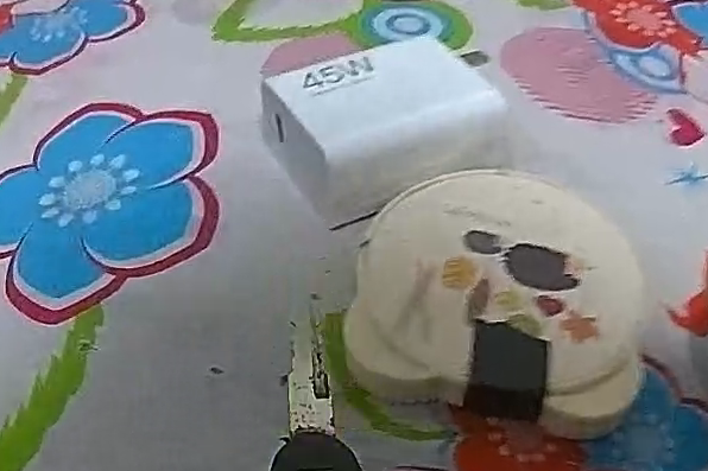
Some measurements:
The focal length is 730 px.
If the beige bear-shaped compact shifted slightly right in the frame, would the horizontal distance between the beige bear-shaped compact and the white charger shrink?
No
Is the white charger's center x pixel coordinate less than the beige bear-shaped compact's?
Yes
